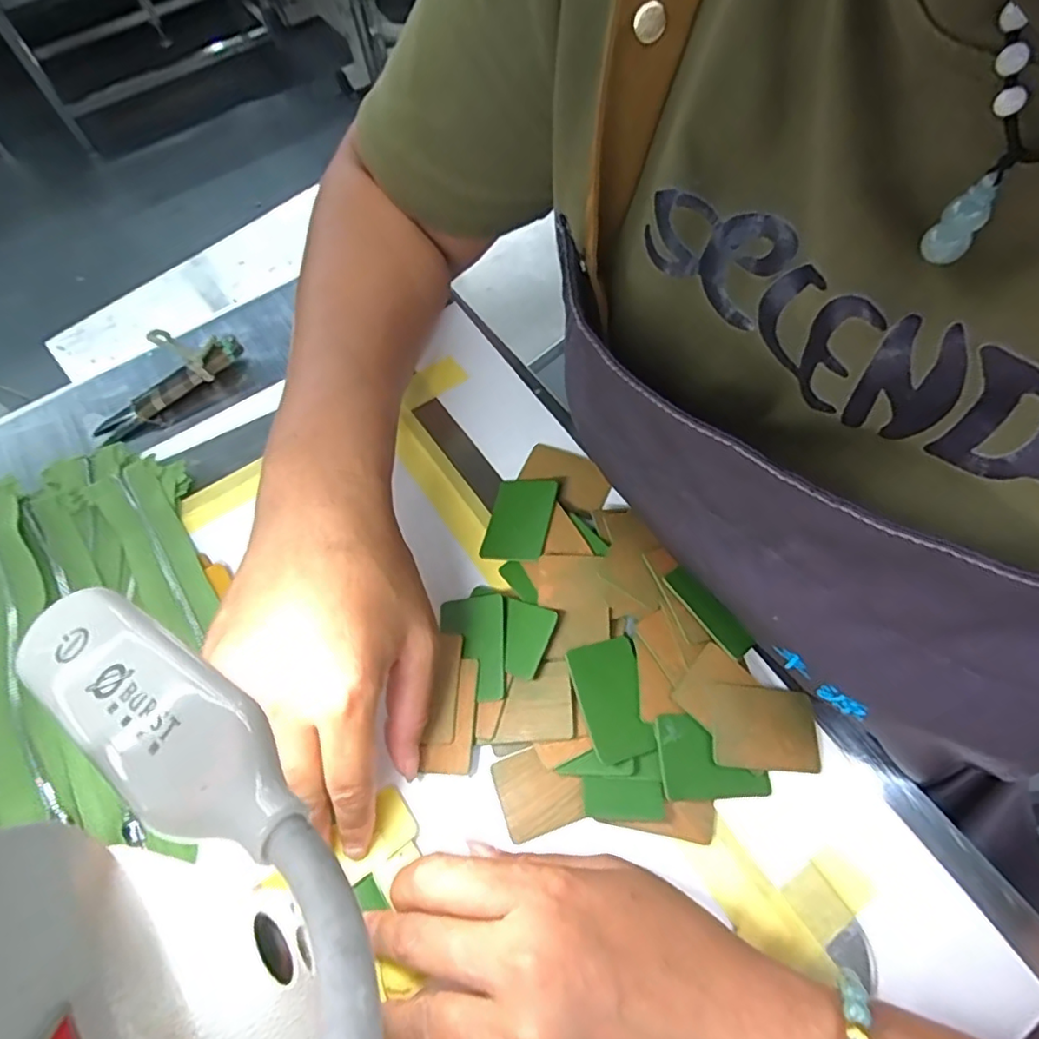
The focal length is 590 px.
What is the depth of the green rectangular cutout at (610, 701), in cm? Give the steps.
Endpoints: (598, 642), (627, 760)
Physical span ≈ 5.6 cm
Span in pixels = sqrt((627 - 598)^2 + (760 - 642)^2) = 122 px
Distance from the camera = focal length * physical span / span in pixels = 590 * 5.6 / 122 = 27.1 cm
